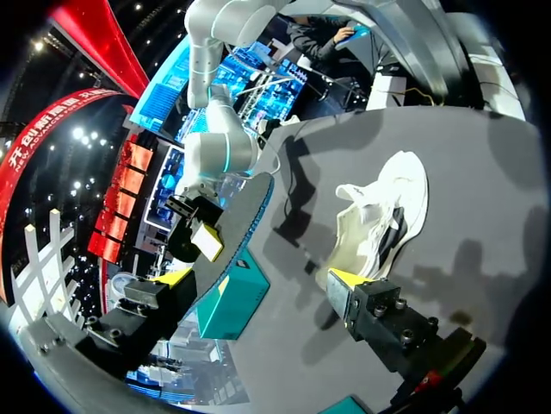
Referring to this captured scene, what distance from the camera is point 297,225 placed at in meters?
0.538

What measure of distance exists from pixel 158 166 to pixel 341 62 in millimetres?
5287

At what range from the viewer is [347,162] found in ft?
1.476

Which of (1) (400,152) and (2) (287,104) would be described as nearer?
(1) (400,152)

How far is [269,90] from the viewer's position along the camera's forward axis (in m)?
2.307

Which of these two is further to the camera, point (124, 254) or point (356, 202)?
point (124, 254)

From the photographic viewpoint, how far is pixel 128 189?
4.339 m

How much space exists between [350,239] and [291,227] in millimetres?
288

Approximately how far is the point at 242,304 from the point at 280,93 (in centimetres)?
274.6

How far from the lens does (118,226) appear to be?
4.408 m

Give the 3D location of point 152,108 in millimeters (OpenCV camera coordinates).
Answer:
(-1622, -1360, 1868)

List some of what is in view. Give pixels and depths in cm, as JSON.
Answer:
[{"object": "insole", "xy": [236, 228], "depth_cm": 17.0}, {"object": "shoe", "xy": [383, 216], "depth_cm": 21.9}]

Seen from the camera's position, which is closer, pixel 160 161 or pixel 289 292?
pixel 289 292

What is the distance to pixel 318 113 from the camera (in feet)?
6.807

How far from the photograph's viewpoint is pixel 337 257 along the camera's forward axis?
280 millimetres

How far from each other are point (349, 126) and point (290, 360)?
0.675 m

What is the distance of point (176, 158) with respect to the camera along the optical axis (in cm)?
463.3

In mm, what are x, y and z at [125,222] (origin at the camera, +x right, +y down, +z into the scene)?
(-4670, 528, 4508)
